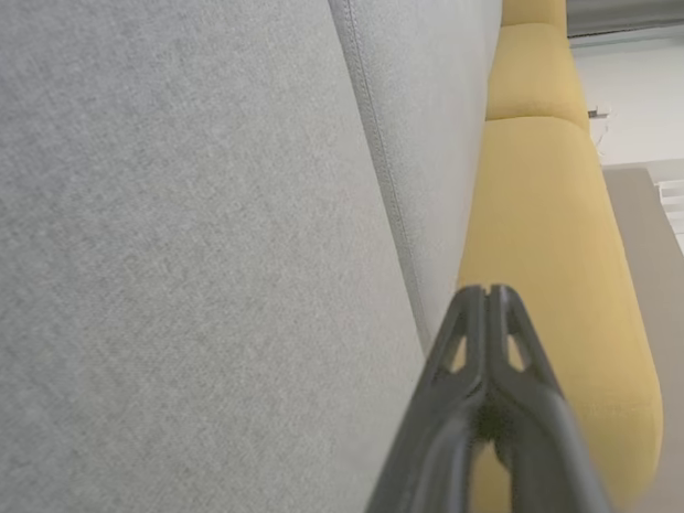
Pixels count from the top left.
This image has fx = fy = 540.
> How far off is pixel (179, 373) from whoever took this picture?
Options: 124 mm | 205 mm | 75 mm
205 mm
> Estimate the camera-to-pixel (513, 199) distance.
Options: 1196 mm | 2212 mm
1196 mm
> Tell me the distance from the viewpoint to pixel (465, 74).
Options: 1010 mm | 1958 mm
1010 mm
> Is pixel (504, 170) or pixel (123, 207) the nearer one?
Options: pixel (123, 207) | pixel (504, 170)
pixel (123, 207)
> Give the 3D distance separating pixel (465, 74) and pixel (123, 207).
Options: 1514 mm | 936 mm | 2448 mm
936 mm
